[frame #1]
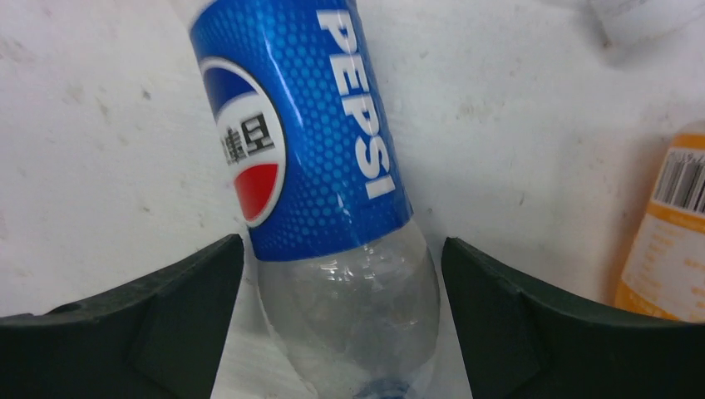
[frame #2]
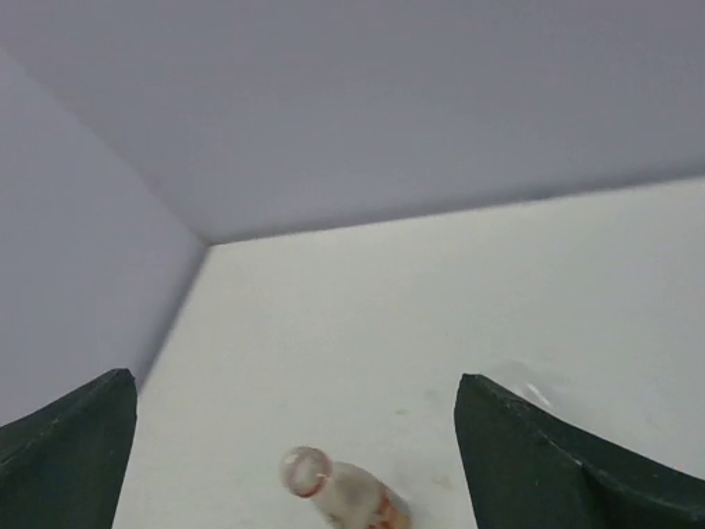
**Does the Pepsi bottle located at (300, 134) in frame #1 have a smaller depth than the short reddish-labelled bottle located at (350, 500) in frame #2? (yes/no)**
yes

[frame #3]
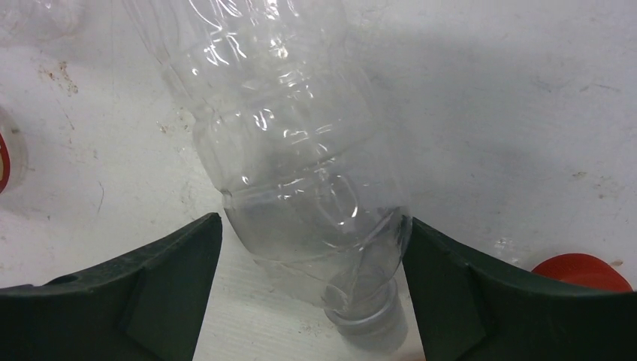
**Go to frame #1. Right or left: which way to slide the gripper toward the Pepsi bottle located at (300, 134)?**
left

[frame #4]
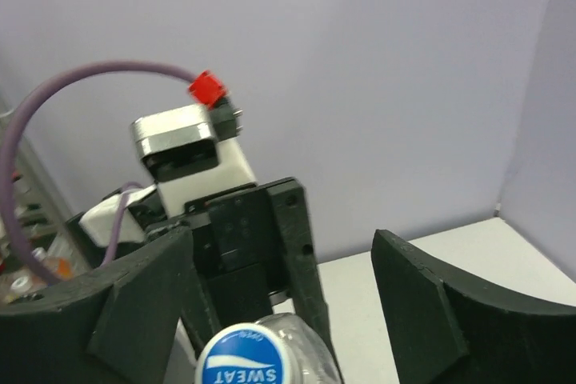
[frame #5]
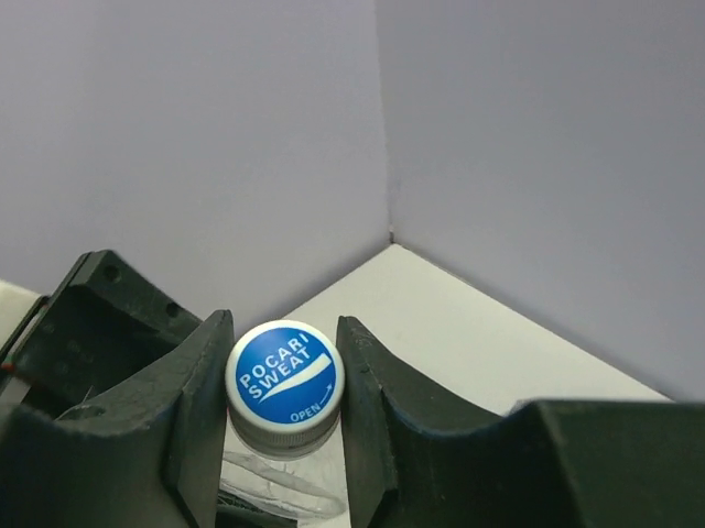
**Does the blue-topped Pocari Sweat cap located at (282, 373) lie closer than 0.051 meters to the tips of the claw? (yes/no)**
yes

